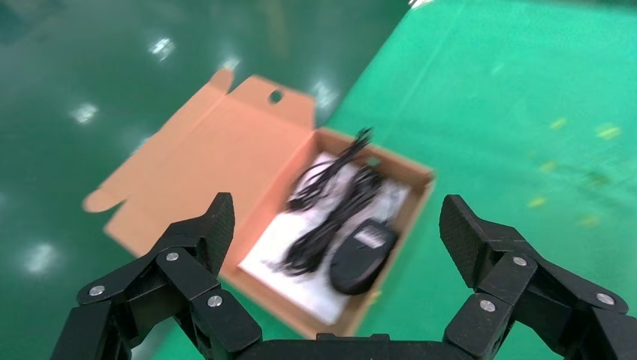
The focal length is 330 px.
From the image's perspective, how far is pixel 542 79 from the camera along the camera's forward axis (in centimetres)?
52.1

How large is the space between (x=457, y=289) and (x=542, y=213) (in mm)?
149

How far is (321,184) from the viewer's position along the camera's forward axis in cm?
45.1

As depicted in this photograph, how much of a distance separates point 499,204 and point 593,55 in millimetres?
337

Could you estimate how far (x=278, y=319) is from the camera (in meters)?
0.39

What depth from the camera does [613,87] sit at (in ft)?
1.61

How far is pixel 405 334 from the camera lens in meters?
0.37

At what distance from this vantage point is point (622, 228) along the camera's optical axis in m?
0.38

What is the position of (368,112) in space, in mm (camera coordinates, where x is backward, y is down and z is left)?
(-539, -119, -81)

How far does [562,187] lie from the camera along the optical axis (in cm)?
42.0

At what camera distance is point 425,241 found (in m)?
0.42

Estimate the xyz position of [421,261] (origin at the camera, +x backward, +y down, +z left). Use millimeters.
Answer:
(-412, 98, -128)

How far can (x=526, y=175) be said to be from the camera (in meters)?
0.44

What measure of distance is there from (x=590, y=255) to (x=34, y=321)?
2.285 feet

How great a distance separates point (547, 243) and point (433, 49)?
1.274 ft

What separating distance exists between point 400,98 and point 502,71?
17.6cm

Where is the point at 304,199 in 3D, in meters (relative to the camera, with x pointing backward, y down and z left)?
(-0.452, 0.022, 0.020)

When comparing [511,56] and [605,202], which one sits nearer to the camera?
[605,202]

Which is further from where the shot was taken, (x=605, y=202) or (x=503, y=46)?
(x=503, y=46)

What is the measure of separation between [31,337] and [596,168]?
76.7 cm
